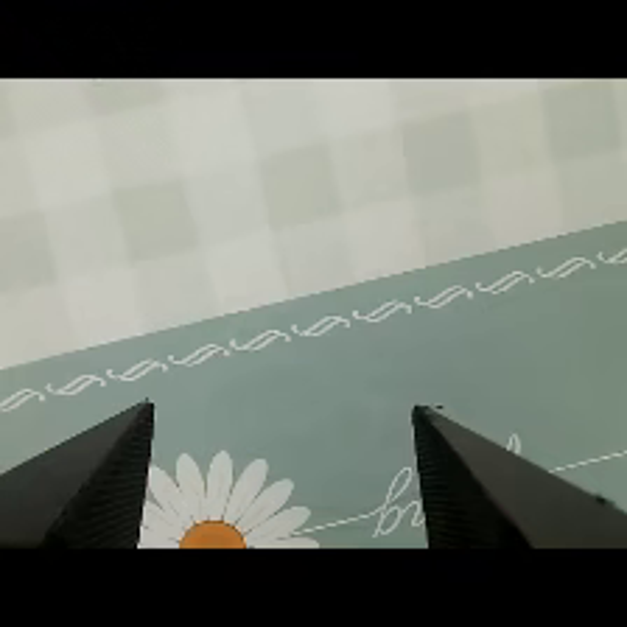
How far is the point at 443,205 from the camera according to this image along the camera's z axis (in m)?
0.363

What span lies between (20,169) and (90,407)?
132 millimetres

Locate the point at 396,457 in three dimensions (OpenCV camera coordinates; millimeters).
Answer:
(59, 76, 384)

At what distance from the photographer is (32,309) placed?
0.362m

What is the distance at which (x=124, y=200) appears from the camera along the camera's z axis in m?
0.355

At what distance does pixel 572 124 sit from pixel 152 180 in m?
0.226

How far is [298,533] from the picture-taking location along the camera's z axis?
387mm

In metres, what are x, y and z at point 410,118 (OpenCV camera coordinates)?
(0.062, -0.109, 0.355)

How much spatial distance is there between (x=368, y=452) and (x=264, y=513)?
0.226 feet

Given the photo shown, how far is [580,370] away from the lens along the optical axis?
380 mm

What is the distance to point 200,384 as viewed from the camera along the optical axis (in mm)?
372

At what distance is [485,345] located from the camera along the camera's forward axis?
1.234ft

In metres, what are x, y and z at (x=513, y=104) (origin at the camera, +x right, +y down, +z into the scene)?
(0.117, -0.116, 0.357)

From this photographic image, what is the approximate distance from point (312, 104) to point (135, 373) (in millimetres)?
173

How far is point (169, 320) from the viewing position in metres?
0.366

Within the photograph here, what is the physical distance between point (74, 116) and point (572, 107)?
0.262m

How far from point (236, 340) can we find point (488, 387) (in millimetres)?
144

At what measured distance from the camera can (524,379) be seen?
0.380 metres
